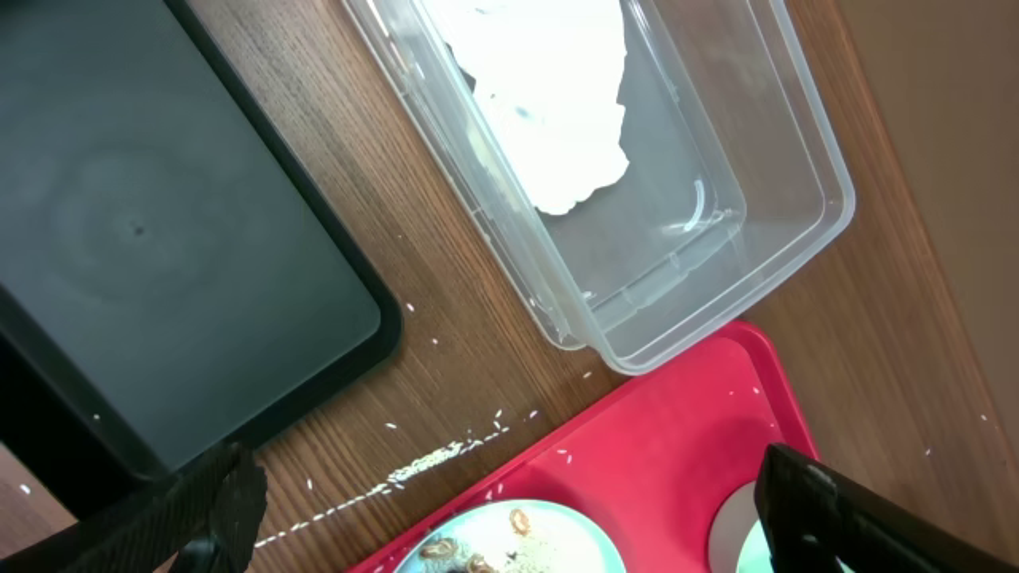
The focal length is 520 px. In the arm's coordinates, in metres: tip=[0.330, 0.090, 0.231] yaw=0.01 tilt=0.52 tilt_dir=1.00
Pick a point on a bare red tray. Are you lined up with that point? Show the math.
Bare red tray: pixel (645, 462)
Spot straight below the gripper: (392, 328)
Offset right in the picture ≈ 0.187 m
Offset up in the picture ≈ -0.106 m
Picture right, in the arm's axes = (cos(yaw), sin(yaw)) = (cos(0.01), sin(0.01)) = (1.000, 0.010)
Picture up, in the arm's axes = (-sin(yaw), cos(yaw)) = (-0.010, 1.000)
Move = offset right × picture right + offset up × picture up = 0.187 × (1.000, 0.010) + (-0.106) × (-0.010, 1.000) = (0.188, -0.104) m
Goal = tip + move = (0.330, 0.090) + (0.188, -0.104) = (0.518, -0.014) m
Length of the move = √(0.188² + (-0.104)²) = 0.215 m
Lined up (within 0.02 m)? 0.215 ≥ 0.02, so no
